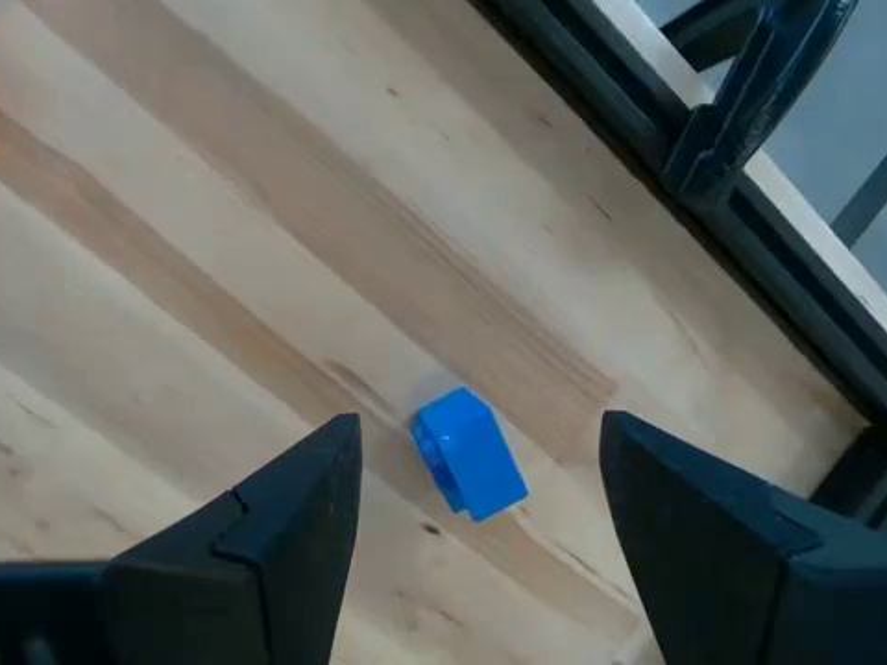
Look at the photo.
The blue block has a depth from the camera of 18.2 centimeters.
In the tool frame, the up-or-down offset from the tool line to the blue block is 4.0 centimeters down.
